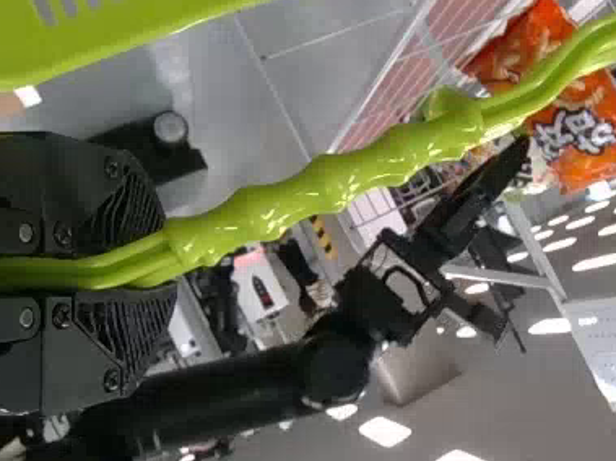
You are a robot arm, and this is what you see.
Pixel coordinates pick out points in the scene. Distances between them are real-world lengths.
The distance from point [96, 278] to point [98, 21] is 20.2 cm.
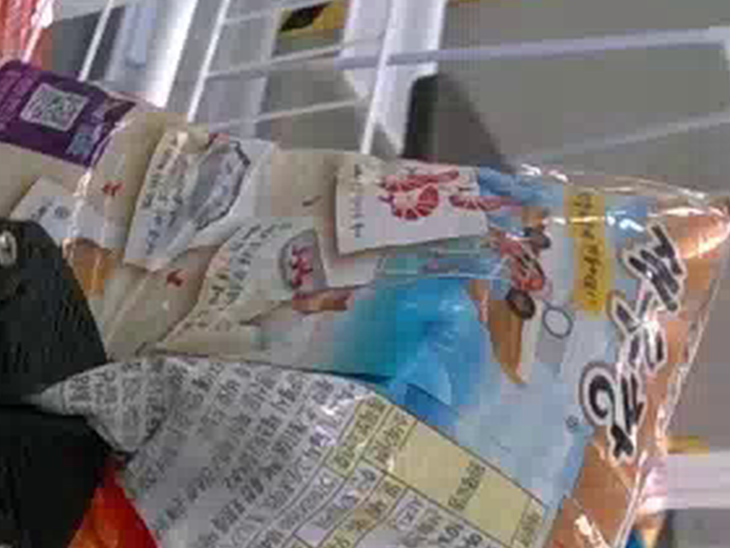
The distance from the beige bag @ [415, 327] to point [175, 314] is 5.2 cm.
